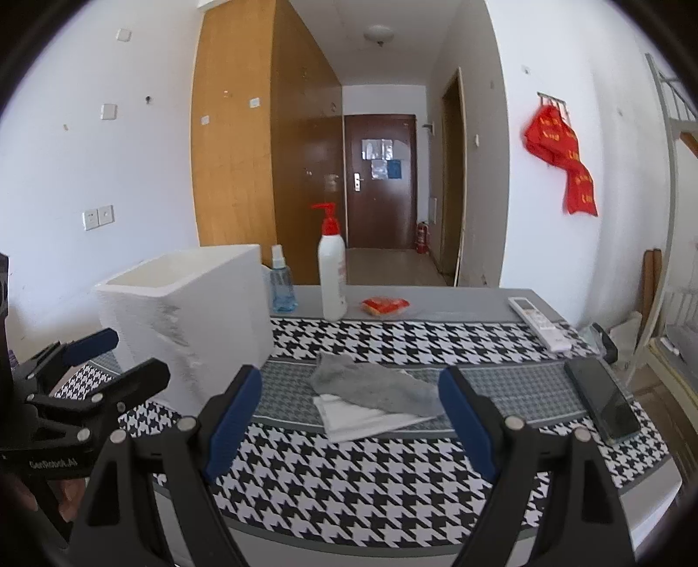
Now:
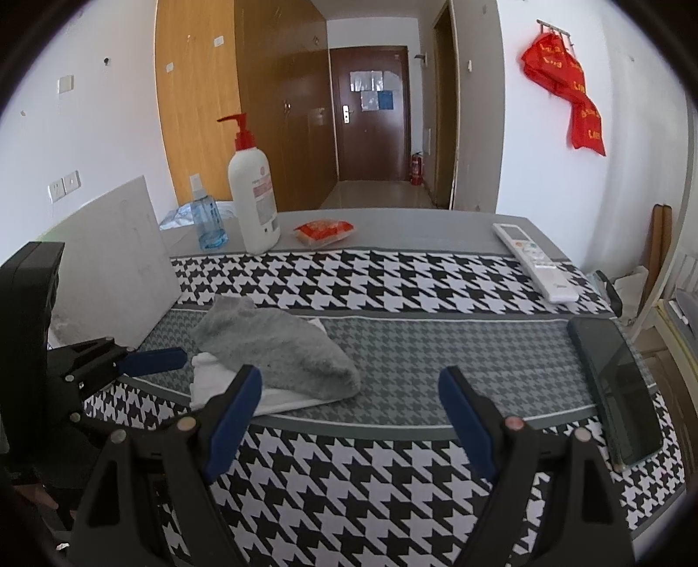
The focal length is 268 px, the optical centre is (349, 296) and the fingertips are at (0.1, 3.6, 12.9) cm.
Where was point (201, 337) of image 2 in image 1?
[317, 383]
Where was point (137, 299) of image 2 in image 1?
[249, 350]
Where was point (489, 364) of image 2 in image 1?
[517, 392]
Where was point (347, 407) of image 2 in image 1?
[439, 421]
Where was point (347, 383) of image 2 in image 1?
[442, 405]
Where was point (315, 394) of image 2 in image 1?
[422, 415]
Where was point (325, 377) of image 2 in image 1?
[428, 403]
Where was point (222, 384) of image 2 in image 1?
[351, 415]
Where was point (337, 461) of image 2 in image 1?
[443, 451]
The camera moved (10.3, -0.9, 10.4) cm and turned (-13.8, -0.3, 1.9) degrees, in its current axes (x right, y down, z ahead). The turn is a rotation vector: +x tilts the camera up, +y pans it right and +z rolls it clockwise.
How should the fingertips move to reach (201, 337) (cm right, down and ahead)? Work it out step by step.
Match in image 1: (317, 383)
Lens distortion: too large to triangulate
Estimated depth: about 22.1 cm
Right of the camera: about -13.8 cm
Down from the camera: about 3.8 cm
Offset = (right, down, depth) - fingertips = (-13.8, 3.8, 22.1) - (0.1, 3.6, 12.9) = (-13.9, 0.2, 9.2) cm
Between the fingers? no
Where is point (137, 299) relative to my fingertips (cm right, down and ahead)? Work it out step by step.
Match in image 1: (249, 350)
Lens distortion: too large to triangulate
Estimated depth: about 21.9 cm
Right of the camera: about -22.7 cm
Down from the camera: about 0.3 cm
Offset = (right, down, depth) - fingertips = (-22.7, 0.3, 21.9) - (0.1, 3.6, 12.9) = (-22.8, -3.3, 9.0) cm
Between the fingers? no
